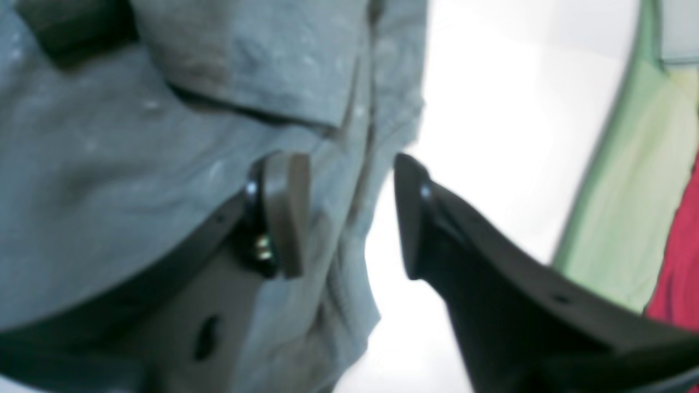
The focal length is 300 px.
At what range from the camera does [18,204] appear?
12.5 cm

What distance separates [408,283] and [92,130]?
0.197m

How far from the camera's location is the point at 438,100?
0.203 meters

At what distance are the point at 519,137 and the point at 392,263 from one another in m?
0.145

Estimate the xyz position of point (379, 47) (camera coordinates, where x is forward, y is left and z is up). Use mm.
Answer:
(180, -17, 90)

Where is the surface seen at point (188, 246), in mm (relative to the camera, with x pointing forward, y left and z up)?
(70, 38, -12)

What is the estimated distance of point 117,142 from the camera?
13.7 centimetres

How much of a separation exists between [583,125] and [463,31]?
6.15 inches

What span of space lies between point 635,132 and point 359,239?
0.305 m

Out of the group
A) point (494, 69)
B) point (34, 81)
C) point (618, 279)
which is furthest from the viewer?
point (618, 279)

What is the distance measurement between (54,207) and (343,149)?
13.3cm

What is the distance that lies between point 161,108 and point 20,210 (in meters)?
0.072

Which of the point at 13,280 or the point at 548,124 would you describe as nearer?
the point at 13,280

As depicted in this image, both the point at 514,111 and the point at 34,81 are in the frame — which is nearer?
the point at 34,81

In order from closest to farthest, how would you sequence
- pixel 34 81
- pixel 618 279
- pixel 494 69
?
1. pixel 34 81
2. pixel 494 69
3. pixel 618 279

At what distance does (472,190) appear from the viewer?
0.224m

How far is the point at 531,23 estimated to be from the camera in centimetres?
22.9

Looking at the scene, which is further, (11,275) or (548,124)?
(548,124)

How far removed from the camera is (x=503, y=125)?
0.753 ft

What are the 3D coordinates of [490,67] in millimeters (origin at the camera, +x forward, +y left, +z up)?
(217, -102, 94)

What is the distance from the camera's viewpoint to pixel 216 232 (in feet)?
0.248

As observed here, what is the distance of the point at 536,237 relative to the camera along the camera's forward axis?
0.261 m

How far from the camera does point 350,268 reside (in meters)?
0.191
